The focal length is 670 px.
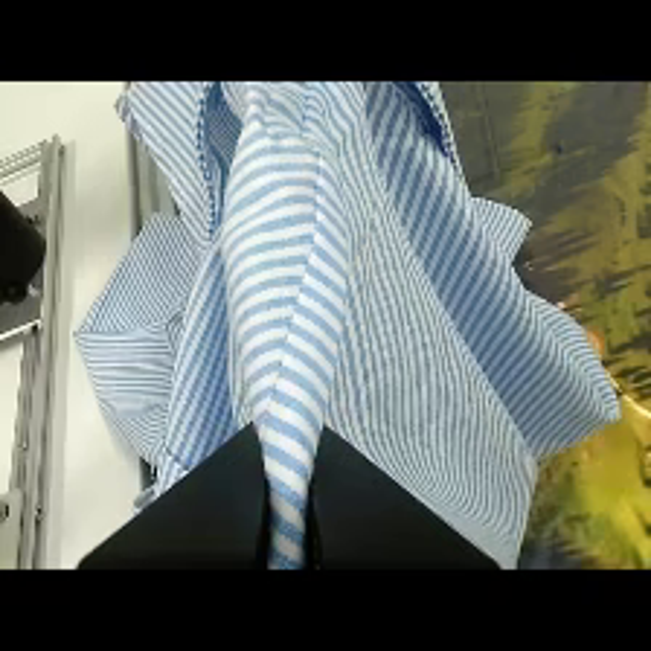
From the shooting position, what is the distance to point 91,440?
515 millimetres

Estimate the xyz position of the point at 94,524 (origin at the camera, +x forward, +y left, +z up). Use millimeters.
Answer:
(462, 130, -113)

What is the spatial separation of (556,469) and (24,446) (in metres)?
0.419

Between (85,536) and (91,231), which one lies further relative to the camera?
(91,231)

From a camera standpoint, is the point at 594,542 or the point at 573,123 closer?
the point at 594,542

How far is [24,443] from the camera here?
20.97 inches

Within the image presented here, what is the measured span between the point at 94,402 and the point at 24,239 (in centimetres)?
19.3

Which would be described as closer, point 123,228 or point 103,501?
point 103,501

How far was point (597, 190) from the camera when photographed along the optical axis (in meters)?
0.667

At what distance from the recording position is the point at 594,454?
0.512 meters

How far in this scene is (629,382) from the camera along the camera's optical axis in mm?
537

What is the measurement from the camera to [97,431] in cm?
51.8

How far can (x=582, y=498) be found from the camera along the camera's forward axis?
50.0 centimetres

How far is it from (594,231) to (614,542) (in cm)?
30.9

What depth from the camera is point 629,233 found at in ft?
2.036

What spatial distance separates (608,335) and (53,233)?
53.6 cm

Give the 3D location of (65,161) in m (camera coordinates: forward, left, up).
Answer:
(0.796, 0.259, 0.239)

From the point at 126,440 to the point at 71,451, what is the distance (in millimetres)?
49

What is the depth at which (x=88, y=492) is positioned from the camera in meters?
0.484

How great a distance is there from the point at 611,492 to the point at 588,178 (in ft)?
1.136

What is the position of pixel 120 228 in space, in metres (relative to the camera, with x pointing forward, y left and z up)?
(0.677, 0.164, 0.135)
